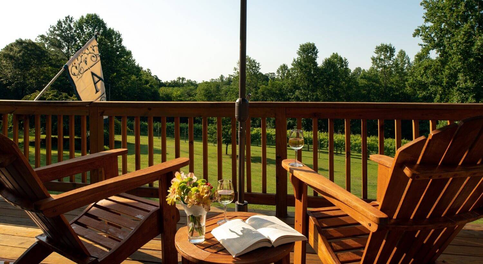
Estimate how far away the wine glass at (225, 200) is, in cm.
141.3
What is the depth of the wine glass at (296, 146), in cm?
194.5
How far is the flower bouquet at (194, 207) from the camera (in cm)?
131.2
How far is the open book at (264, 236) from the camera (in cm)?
132.8
